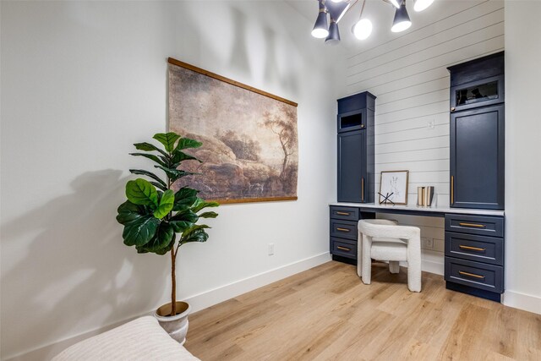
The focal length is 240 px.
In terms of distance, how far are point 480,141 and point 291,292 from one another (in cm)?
250

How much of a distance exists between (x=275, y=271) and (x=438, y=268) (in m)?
2.09

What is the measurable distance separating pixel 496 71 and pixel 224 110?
2727 mm

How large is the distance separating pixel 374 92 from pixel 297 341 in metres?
3.47

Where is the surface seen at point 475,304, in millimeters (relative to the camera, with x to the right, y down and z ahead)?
(1906, 1155, 2256)

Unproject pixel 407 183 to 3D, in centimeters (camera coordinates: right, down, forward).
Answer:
(187, 3, 330)

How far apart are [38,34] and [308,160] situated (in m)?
2.74

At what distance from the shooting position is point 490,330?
1.85 m

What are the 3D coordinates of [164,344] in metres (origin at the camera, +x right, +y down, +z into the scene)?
(-0.45, 0.69, 1.02)

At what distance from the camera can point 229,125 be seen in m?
2.39

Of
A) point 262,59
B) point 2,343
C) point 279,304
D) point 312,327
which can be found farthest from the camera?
point 262,59

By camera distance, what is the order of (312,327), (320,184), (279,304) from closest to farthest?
(312,327) → (279,304) → (320,184)

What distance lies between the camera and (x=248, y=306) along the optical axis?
7.34 feet

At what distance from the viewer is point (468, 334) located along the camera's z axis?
5.92 feet

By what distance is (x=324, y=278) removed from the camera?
9.55 ft

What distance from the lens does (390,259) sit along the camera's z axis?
2.64m

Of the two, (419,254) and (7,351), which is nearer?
(7,351)

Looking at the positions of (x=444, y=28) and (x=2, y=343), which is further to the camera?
(x=444, y=28)

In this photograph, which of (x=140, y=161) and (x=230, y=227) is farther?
(x=230, y=227)

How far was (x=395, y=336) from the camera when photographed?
1.79m

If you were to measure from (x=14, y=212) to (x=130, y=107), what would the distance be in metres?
0.95

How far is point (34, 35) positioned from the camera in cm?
147

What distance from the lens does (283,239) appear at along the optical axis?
116 inches
